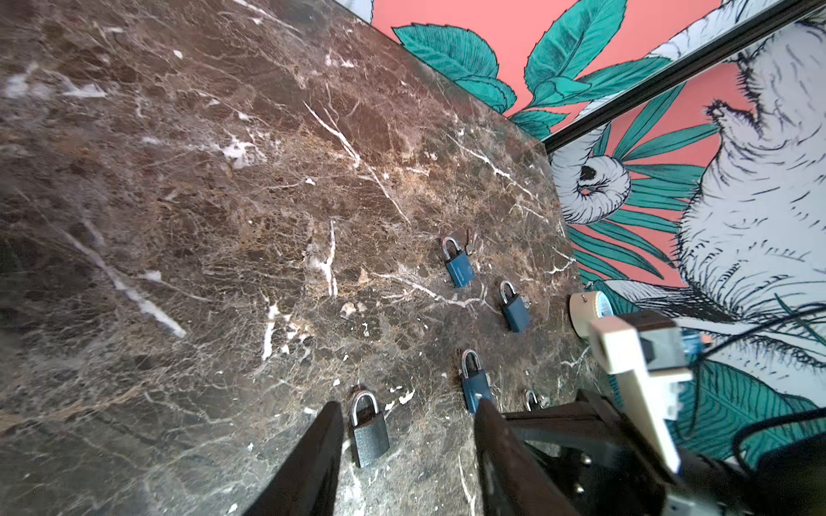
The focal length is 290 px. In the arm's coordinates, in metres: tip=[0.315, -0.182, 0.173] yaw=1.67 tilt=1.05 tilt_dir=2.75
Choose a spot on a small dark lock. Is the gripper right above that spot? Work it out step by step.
Small dark lock: at (514, 310)
Spot straight below the gripper: (257, 399)
Offset right in the image ~ 0.334 m
Offset up in the image ~ 0.099 m
Image right, in the arm's axes = (cos(yaw), sin(yaw)) = (cos(1.67), sin(1.67)) = (-0.099, 0.995)
Image up, in the arm's axes = (-sin(yaw), cos(yaw)) = (-0.995, -0.099)
Move = offset right * image right + offset up * image up = 0.334 * (-0.099, 0.995) + 0.099 * (-0.995, -0.099) = (-0.132, 0.323) m
Goal = tip + move = (0.315, -0.182) + (-0.132, 0.323) = (0.183, 0.141) m
Length of the move = sqrt((-0.132)**2 + 0.323**2) = 0.349 m
Lined up (within 0.02 m)? 0.349 >= 0.02, so no
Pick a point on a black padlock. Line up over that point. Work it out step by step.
Black padlock: at (371, 431)
Spot straight below the gripper: (257, 399)
Offset right in the image ~ 0.092 m
Offset up in the image ~ -0.026 m
Image right, in the arm's axes = (cos(yaw), sin(yaw)) = (cos(1.67), sin(1.67)) = (-0.099, 0.995)
Image up, in the arm's axes = (-sin(yaw), cos(yaw)) = (-0.995, -0.099)
Move = offset right * image right + offset up * image up = 0.092 * (-0.099, 0.995) + (-0.026) * (-0.995, -0.099) = (0.017, 0.094) m
Goal = tip + move = (0.315, -0.182) + (0.017, 0.094) = (0.332, -0.088) m
Length of the move = sqrt(0.017**2 + 0.094**2) = 0.096 m
Already lined up (within 0.02 m)? 0.096 >= 0.02, so no
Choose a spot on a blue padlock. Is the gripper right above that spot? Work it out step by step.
Blue padlock: at (460, 269)
Spot straight below the gripper: (257, 399)
Offset right in the image ~ 0.217 m
Offset up in the image ~ 0.134 m
Image right, in the arm's axes = (cos(yaw), sin(yaw)) = (cos(1.67), sin(1.67)) = (-0.099, 0.995)
Image up, in the arm's axes = (-sin(yaw), cos(yaw)) = (-0.995, -0.099)
Move = offset right * image right + offset up * image up = 0.217 * (-0.099, 0.995) + 0.134 * (-0.995, -0.099) = (-0.155, 0.203) m
Goal = tip + move = (0.315, -0.182) + (-0.155, 0.203) = (0.160, 0.021) m
Length of the move = sqrt((-0.155)**2 + 0.203**2) = 0.255 m
Lined up (within 0.02 m)? 0.255 >= 0.02, so no
